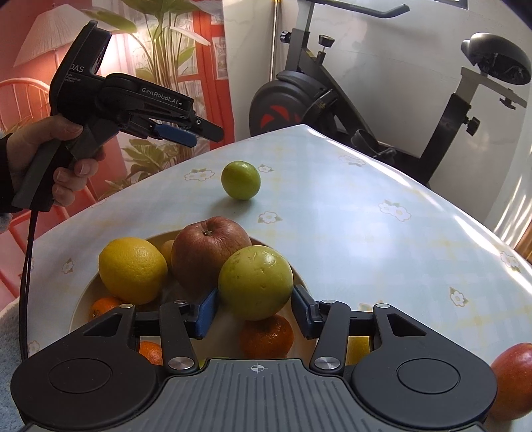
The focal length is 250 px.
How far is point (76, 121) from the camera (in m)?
0.166
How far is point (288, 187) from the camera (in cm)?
32.4
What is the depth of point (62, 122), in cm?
15.0
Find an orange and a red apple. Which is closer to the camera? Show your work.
Orange: at (268, 338), depth ≈ 14.8 cm
Red apple: at (203, 245), depth ≈ 17.0 cm
Depths: 14.8 < 17.0
Answer: orange
